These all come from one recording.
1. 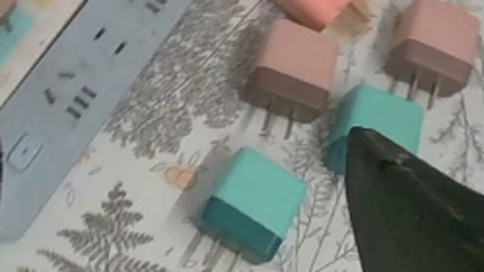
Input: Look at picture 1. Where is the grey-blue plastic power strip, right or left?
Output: left
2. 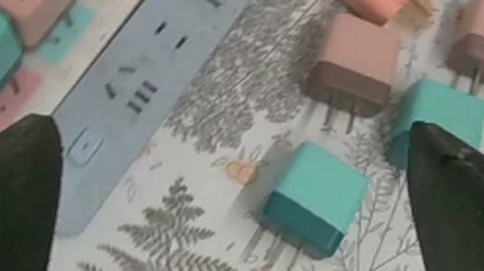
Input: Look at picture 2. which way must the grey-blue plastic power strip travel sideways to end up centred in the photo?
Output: right
